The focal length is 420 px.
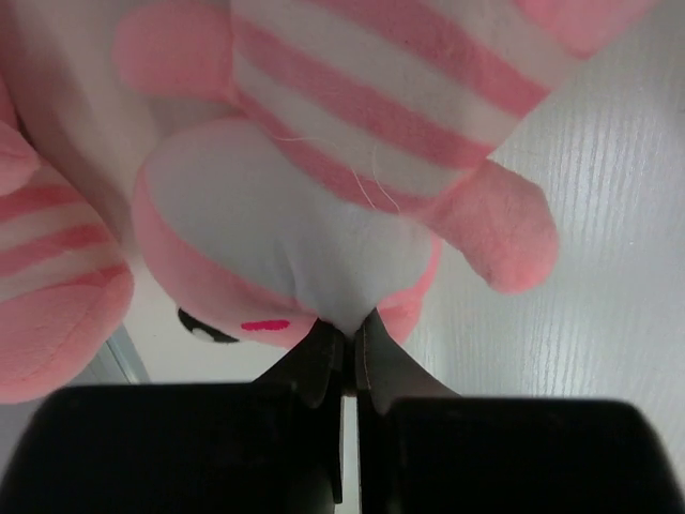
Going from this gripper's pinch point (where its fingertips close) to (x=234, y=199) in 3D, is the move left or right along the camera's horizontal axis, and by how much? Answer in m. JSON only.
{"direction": "left", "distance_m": 0.034}

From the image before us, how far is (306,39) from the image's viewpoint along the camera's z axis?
100 mm

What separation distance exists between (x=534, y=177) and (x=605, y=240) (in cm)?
4.8

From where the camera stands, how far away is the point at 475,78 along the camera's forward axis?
93mm

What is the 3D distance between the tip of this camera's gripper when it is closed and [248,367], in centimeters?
11.0

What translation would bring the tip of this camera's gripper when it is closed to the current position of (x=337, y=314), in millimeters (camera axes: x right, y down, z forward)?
(-4, -2, -25)

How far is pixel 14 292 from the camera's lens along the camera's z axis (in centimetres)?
13.9

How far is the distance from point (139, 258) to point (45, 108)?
72 mm

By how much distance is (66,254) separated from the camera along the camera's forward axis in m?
0.149

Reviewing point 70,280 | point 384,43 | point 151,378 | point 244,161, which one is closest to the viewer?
point 384,43

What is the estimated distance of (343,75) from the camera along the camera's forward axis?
10.1 centimetres

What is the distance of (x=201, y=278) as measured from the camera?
0.427ft

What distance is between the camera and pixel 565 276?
19.8 centimetres

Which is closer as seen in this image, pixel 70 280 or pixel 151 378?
pixel 70 280

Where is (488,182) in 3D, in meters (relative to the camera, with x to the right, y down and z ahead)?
(0.037, -0.020, 0.110)

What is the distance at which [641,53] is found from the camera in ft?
0.491

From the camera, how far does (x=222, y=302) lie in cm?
13.2

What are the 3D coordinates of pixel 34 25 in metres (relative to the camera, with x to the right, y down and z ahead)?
(-0.114, -0.085, 0.151)

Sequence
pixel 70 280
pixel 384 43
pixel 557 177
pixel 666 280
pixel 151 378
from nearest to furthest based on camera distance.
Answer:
pixel 384 43 < pixel 70 280 < pixel 557 177 < pixel 666 280 < pixel 151 378

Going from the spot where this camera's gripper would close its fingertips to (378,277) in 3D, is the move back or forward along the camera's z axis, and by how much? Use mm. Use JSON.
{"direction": "back", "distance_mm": 28}

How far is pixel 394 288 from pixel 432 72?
0.060 meters

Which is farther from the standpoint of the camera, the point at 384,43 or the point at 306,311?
the point at 306,311

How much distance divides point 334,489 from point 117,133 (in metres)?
0.160

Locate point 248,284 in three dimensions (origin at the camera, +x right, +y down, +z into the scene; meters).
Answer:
(-0.030, 0.008, 0.128)

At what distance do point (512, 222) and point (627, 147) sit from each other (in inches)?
3.81

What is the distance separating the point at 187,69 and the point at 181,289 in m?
0.066

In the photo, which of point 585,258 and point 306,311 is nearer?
point 306,311
